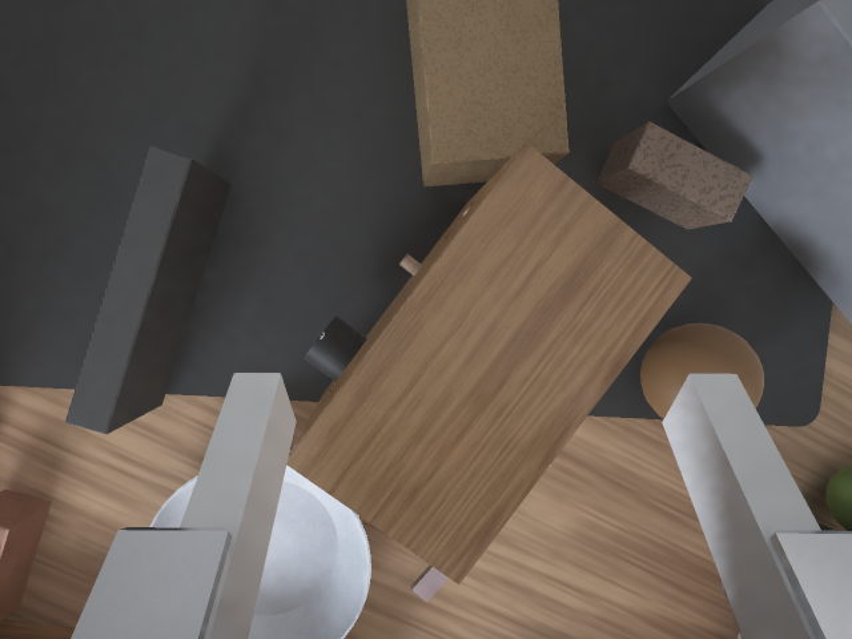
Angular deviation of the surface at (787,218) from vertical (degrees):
0
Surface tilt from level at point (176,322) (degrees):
90
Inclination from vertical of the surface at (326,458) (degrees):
90
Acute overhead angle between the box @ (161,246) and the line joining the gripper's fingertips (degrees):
72
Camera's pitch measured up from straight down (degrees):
6
